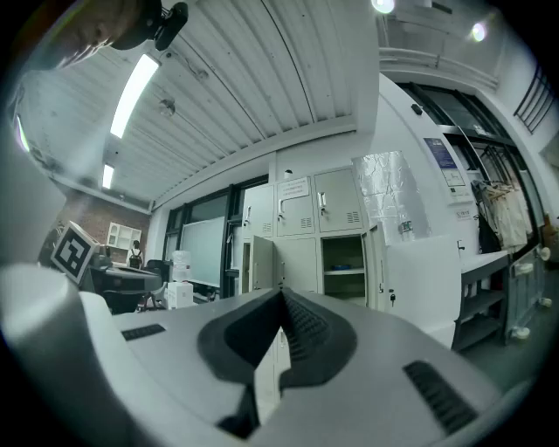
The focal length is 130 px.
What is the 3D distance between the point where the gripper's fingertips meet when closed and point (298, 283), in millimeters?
747

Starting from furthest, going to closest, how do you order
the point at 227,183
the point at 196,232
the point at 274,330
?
the point at 196,232 > the point at 227,183 > the point at 274,330

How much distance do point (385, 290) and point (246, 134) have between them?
2268 millimetres

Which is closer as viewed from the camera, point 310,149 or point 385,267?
point 385,267

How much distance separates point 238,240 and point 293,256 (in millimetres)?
1464

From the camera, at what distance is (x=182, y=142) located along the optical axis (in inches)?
66.15

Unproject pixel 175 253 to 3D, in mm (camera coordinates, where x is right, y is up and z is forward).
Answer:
(-1609, -447, 1701)

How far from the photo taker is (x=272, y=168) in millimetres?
1723

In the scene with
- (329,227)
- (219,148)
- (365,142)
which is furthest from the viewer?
(219,148)

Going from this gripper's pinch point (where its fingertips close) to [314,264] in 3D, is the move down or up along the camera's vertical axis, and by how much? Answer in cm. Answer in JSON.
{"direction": "down", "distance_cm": 18.6}

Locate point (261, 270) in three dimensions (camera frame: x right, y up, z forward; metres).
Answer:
(-0.106, -0.260, 0.728)

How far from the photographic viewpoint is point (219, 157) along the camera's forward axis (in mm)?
2155

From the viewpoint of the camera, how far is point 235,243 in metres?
2.103

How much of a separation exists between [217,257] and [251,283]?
194.1 cm

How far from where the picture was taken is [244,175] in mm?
2214

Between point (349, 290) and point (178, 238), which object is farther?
point (178, 238)

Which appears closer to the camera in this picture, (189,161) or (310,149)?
(310,149)

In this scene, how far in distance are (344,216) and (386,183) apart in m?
0.461

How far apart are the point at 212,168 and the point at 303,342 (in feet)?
9.294

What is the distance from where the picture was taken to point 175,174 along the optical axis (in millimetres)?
2427

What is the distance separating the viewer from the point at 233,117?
1432 mm

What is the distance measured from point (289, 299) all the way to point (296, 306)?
0.010 m

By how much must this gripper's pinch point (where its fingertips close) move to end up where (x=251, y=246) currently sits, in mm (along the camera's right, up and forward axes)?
(-145, -63, 574)

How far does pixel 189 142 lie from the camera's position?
1.718m

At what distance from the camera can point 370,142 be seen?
4.140 feet

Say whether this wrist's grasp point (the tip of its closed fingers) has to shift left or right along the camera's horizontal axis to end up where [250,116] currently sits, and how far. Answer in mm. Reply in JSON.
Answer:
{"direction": "left", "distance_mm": 384}

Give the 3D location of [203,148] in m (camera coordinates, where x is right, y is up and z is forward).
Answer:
(-1.297, 1.288, 1.900)
